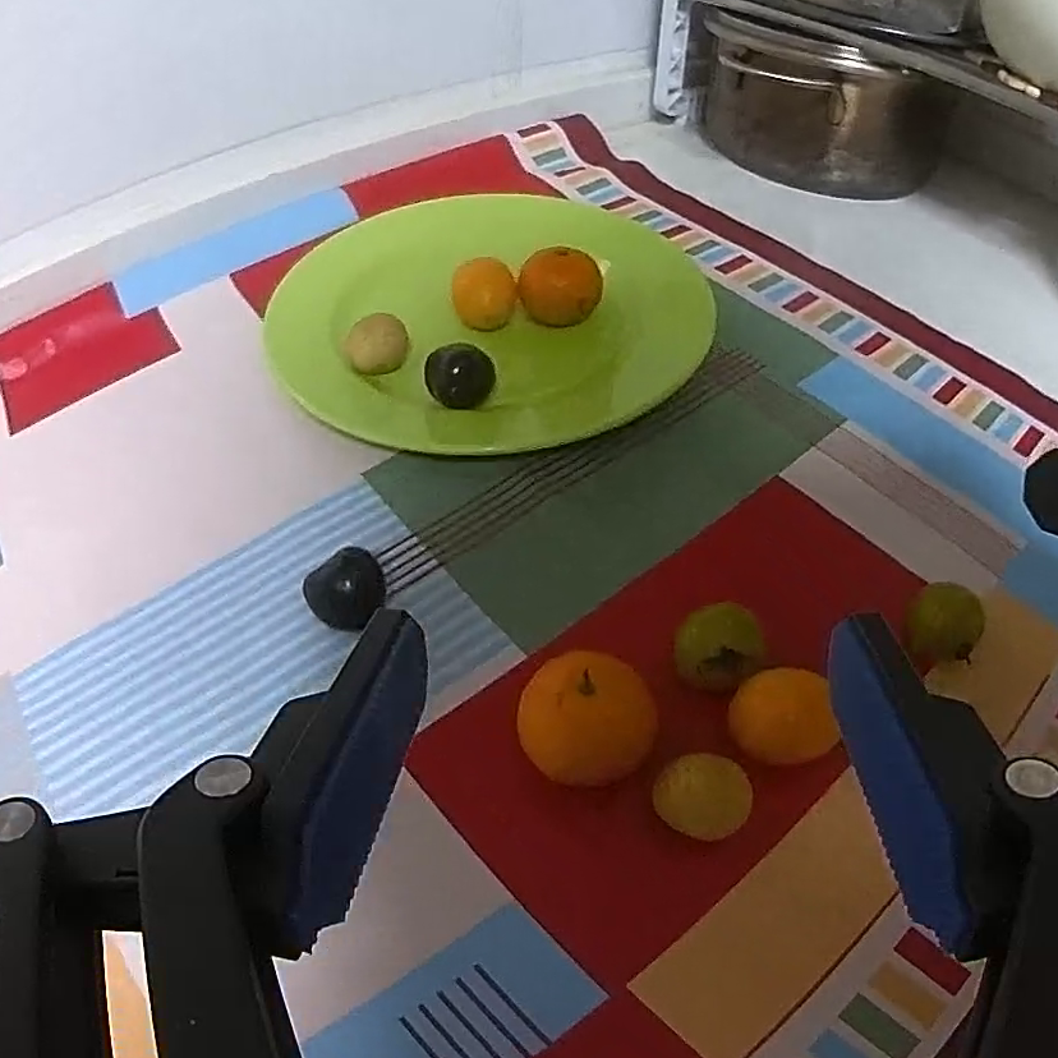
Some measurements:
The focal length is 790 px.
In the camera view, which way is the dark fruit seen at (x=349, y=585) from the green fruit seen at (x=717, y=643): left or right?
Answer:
left
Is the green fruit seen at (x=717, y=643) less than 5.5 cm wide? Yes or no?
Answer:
Yes
